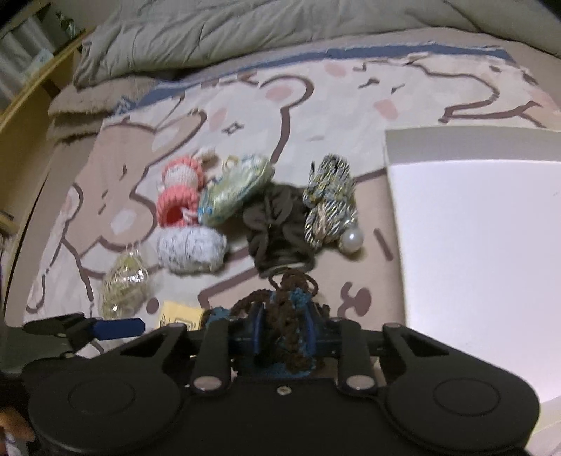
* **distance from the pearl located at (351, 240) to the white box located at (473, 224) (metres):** 0.12
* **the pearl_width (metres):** 0.02
